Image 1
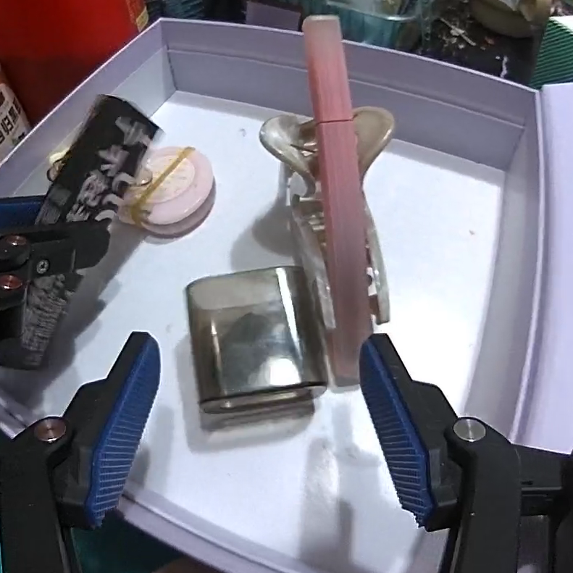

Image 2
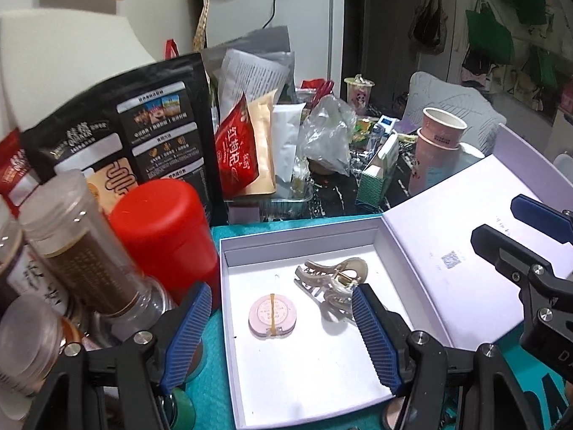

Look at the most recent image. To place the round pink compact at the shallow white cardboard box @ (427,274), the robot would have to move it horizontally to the right in the image.
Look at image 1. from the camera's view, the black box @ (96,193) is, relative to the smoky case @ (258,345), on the left.
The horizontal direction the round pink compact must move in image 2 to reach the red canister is left.
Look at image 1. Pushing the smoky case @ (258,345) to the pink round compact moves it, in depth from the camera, farther
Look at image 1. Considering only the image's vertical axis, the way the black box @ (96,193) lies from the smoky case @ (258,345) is up.
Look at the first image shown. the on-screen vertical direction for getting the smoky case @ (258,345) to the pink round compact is up
